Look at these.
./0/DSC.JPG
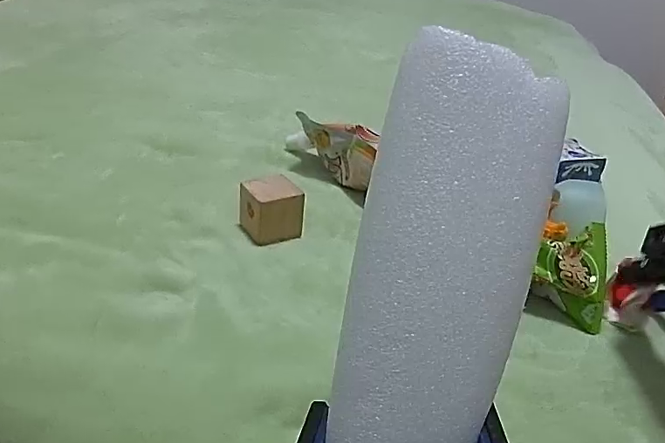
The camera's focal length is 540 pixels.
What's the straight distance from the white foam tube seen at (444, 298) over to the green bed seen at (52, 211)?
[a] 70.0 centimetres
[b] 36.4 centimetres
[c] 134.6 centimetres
b

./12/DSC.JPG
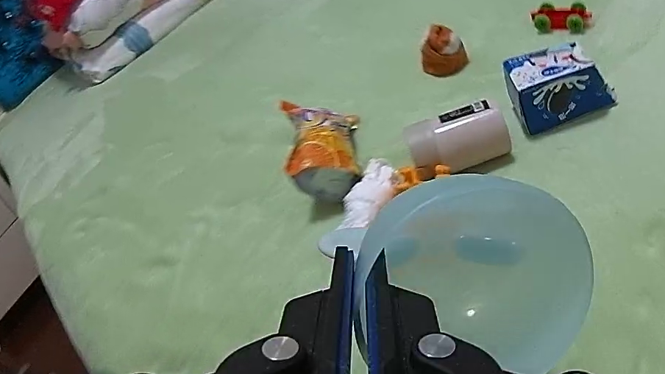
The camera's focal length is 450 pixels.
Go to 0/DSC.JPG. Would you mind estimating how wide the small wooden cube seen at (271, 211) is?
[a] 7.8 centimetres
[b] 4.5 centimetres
b

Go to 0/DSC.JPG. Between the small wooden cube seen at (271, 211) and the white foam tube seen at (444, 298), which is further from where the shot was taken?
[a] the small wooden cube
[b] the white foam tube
a

